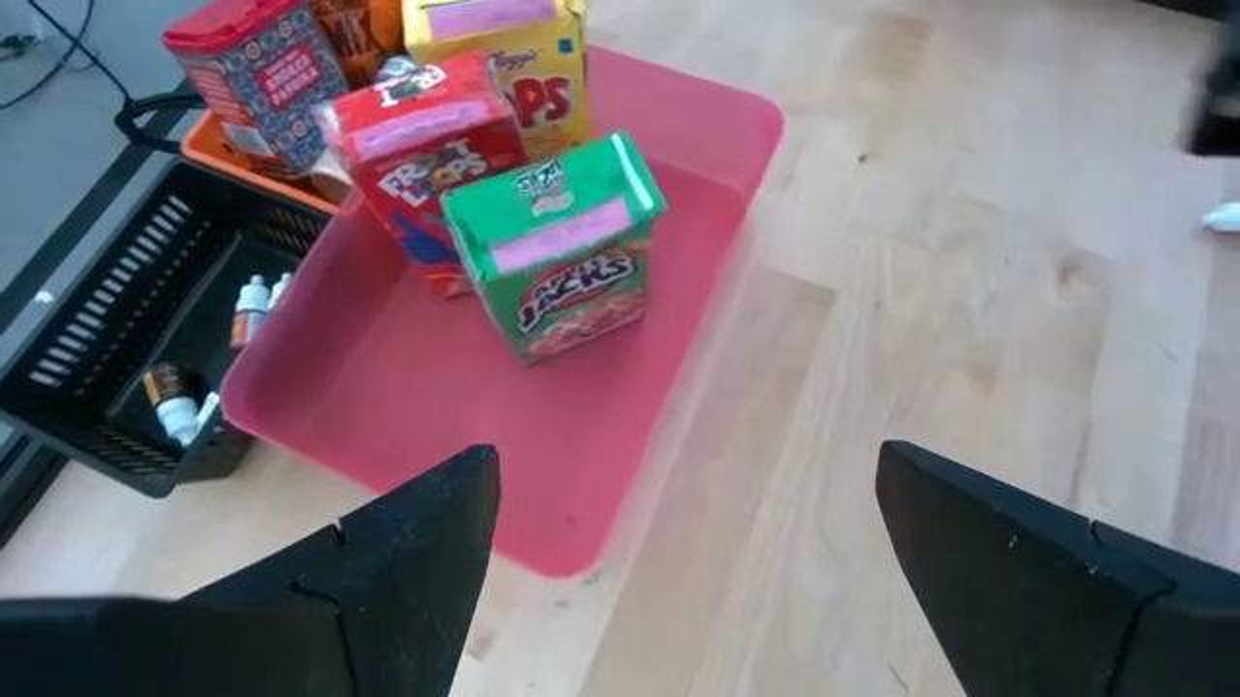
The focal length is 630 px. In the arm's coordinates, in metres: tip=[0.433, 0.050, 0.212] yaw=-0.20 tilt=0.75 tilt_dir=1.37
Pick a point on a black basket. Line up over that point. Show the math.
Black basket: pixel (136, 330)
Going straight down, the gripper lands at: (649, 565)
Gap right in the image ≈ -0.281 m
Gap up in the image ≈ 0.121 m
Image right, in the arm's axes = (cos(yaw), sin(yaw)) = (cos(-0.20), sin(-0.20)) = (0.980, -0.199)
Image up, in the arm's axes = (-sin(yaw), cos(yaw)) = (0.199, 0.980)
Move = gap right * image right + gap up * image up = -0.281 * (0.980, -0.199) + 0.121 * (0.199, 0.980) = (-0.251, 0.174) m
Goal = tip + move = (0.433, 0.050) + (-0.251, 0.174) = (0.182, 0.224) m
Length of the move = sqrt((-0.251)^2 + 0.174^2) = 0.305 m
Lined up already (within 0.02 m)? 0.305 >= 0.02, so no
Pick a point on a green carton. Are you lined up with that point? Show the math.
Green carton: pixel (566, 248)
Going straight down, the gripper lands at: (649, 565)
Gap right in the image ≈ -0.033 m
Gap up in the image ≈ 0.104 m
Image right, in the arm's axes = (cos(yaw), sin(yaw)) = (cos(-0.20), sin(-0.20)) = (0.980, -0.199)
Image up, in the arm's axes = (-sin(yaw), cos(yaw)) = (0.199, 0.980)
Move = gap right * image right + gap up * image up = -0.033 * (0.980, -0.199) + 0.104 * (0.199, 0.980) = (-0.012, 0.108) m
Goal = tip + move = (0.433, 0.050) + (-0.012, 0.108) = (0.421, 0.158) m
Length of the move = sqrt((-0.012)^2 + 0.108^2) = 0.109 m
Lined up (within 0.02 m)? 0.109 >= 0.02, so no
